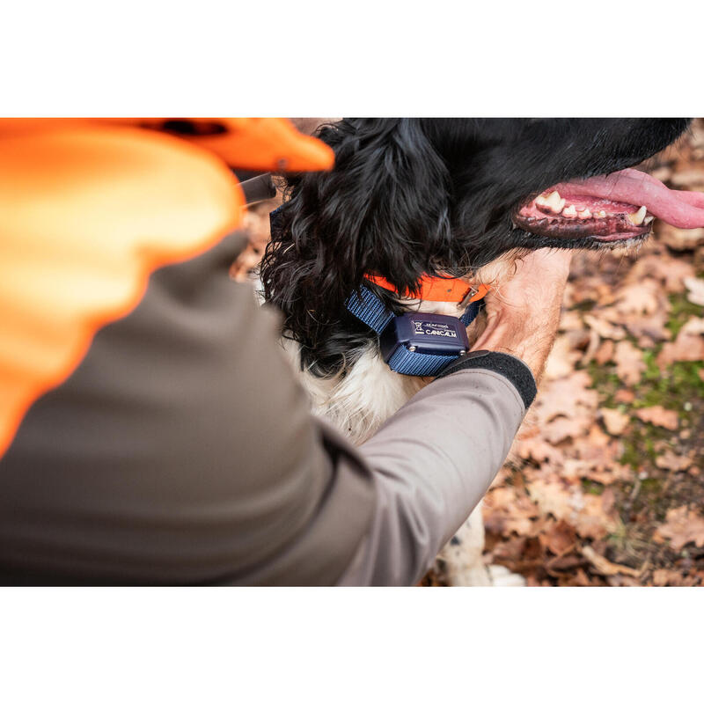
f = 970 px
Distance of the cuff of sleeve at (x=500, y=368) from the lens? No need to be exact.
79 centimetres
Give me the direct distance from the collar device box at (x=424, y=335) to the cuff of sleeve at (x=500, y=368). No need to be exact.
10 centimetres
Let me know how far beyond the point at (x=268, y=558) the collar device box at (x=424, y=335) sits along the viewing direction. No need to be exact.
30 centimetres
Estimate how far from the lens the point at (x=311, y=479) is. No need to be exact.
57 centimetres
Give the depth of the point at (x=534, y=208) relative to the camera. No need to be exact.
82 centimetres
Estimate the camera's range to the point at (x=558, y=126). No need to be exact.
75 centimetres
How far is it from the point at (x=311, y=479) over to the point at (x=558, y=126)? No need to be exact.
35 centimetres
